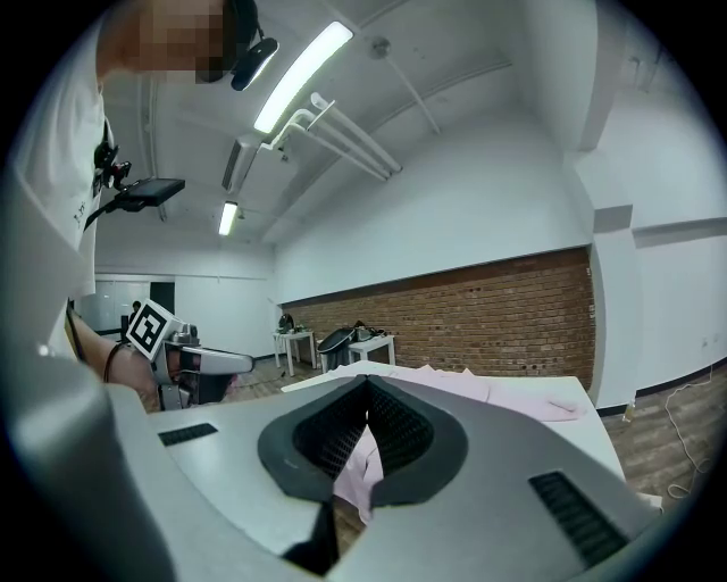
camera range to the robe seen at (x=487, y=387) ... 55 cm.
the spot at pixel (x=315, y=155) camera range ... 192 cm.
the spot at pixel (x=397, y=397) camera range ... 8 cm.
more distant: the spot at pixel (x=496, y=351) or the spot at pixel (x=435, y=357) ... The spot at pixel (x=435, y=357).
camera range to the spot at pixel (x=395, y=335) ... 209 cm.
